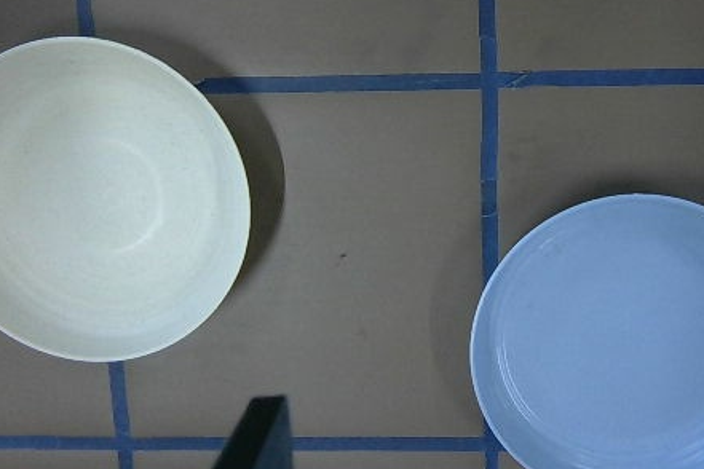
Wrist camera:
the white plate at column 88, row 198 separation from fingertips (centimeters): 39.4
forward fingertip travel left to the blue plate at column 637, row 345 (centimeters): 30.6
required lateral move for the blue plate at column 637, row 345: right
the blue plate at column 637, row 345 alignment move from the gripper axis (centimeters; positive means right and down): 10.3, 10.7
